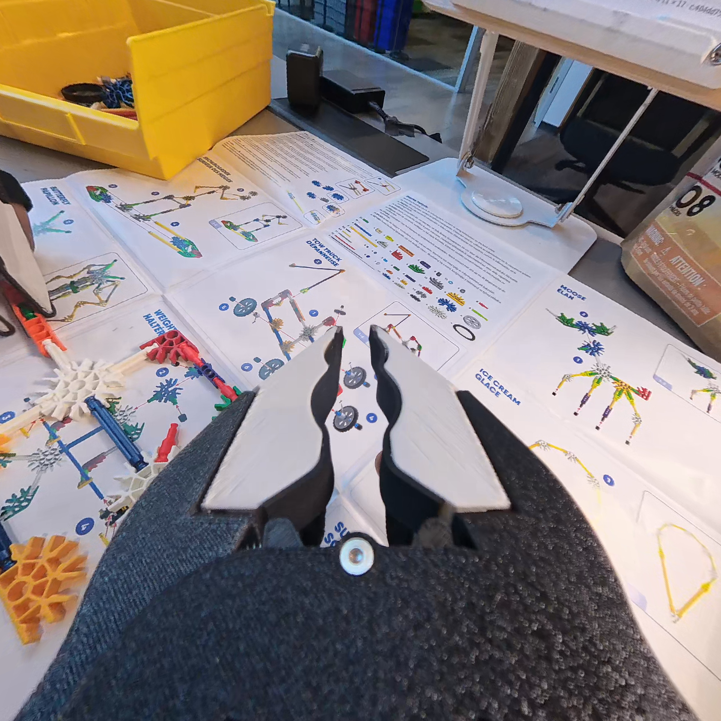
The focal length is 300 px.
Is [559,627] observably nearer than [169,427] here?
Yes

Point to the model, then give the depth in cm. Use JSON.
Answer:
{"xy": [78, 386], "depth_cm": 16.9}

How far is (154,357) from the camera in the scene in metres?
0.188

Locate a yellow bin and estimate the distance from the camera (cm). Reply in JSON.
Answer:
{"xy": [195, 78], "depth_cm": 28.8}

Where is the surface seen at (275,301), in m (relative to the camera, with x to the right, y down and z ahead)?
(-0.065, -0.045, 0.231)

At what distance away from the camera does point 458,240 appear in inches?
12.28

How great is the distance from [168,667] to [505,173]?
2.771 meters

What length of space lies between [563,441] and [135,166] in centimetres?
43.4

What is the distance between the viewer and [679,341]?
0.257 metres

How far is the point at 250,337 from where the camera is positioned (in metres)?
0.210

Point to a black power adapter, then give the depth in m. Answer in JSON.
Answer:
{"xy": [351, 93], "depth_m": 0.465}

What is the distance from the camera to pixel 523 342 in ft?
0.802

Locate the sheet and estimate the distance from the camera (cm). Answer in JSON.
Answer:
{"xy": [429, 273], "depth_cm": 28.1}

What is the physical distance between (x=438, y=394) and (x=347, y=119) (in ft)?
1.751

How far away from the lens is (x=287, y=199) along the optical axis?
1.022ft

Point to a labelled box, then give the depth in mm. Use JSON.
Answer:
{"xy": [679, 273], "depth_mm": 282}

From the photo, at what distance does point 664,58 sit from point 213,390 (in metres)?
0.358

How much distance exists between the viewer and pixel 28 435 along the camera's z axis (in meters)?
0.155

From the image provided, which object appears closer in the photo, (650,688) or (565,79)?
(650,688)

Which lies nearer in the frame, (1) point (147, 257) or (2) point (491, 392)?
(2) point (491, 392)

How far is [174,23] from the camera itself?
0.407 meters

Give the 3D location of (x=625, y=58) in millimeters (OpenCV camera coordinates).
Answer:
(182, -208, 208)
